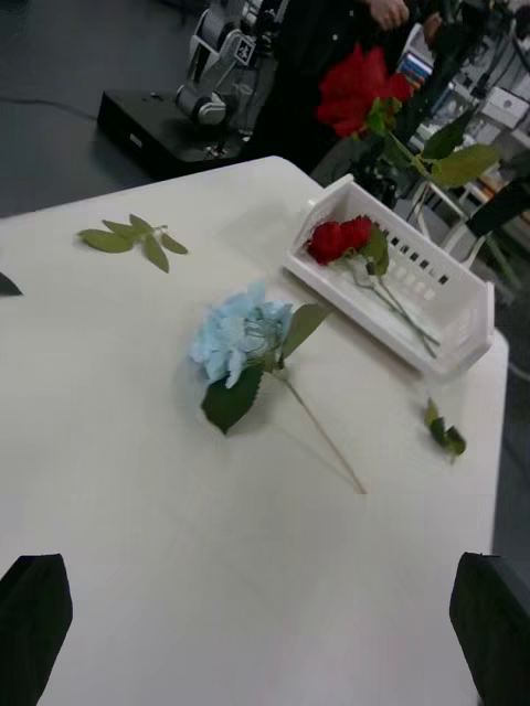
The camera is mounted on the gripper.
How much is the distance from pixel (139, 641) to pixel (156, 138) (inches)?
About 86.1 inches.

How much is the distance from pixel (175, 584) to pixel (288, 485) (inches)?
About 6.3 inches.

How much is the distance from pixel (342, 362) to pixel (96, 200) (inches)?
About 17.0 inches.

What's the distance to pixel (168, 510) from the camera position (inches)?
About 15.4 inches.

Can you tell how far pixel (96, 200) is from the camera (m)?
About 0.622 metres.

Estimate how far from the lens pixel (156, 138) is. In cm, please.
About 206.4 centimetres.

